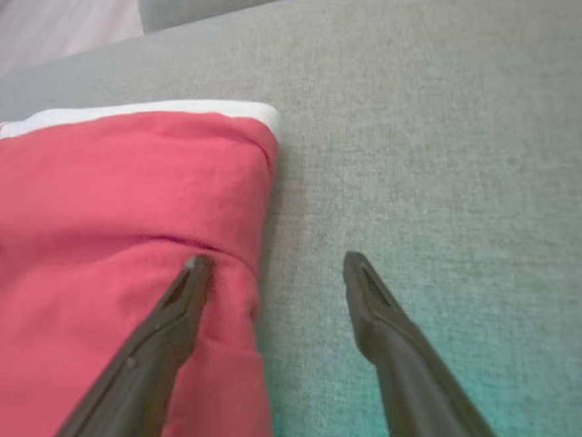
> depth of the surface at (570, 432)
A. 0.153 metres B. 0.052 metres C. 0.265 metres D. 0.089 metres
D. 0.089 metres
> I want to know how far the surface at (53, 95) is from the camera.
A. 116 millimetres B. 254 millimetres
B. 254 millimetres
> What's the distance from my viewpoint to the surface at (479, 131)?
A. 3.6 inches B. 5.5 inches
B. 5.5 inches
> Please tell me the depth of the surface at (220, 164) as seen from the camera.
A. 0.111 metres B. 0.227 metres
A. 0.111 metres
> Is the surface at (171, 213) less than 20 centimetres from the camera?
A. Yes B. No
A. Yes
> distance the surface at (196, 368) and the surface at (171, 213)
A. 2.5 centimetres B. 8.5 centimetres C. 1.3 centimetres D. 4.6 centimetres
D. 4.6 centimetres
